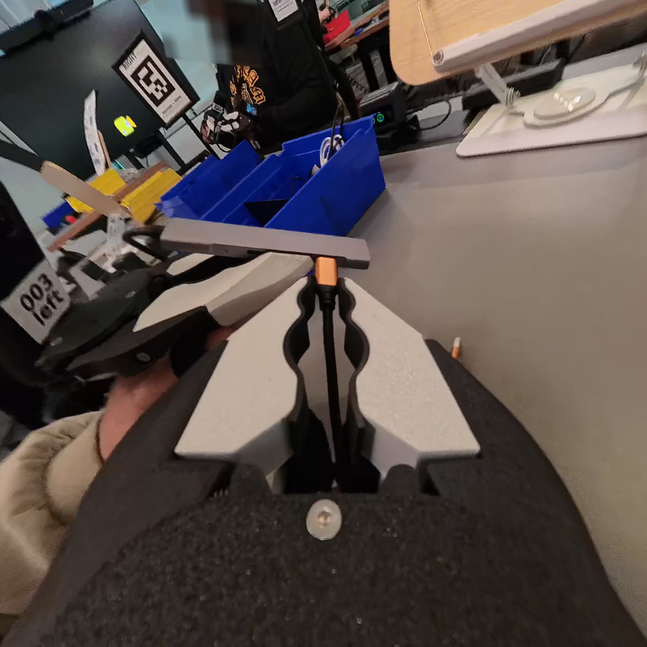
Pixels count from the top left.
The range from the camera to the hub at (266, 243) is 153 mm.
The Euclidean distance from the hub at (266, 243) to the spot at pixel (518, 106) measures 499 mm.
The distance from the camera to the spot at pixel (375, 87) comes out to 2643 mm.
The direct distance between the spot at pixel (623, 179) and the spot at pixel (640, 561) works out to 305 mm.
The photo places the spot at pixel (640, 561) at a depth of 138 mm.
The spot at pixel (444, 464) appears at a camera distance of 62 mm.
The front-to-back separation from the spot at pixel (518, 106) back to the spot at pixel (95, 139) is 1393 mm.
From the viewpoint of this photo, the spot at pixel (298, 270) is 150 mm away.
